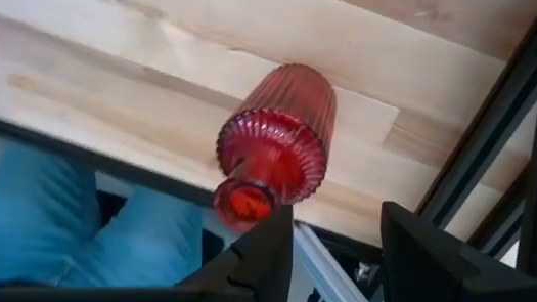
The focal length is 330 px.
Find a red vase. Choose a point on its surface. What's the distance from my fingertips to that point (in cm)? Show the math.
Where the fingertips would meet: pixel (337, 218), depth ≈ 10.9 cm
Red vase: pixel (275, 134), depth ≈ 16.4 cm
Ahead = object depth - fingertip depth = 16.4 - 10.9 = 5.5 cm
Right of the fingertips ≈ -2.5 cm
Down from the fingertips ≈ -3.2 cm
Total distance = √(ahead² + right² + down²) = √(5.5² + (-2.5)² + (-3.2)²) = 6.8 cm
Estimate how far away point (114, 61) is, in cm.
25.5
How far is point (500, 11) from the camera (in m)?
0.203
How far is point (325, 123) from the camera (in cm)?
19.2
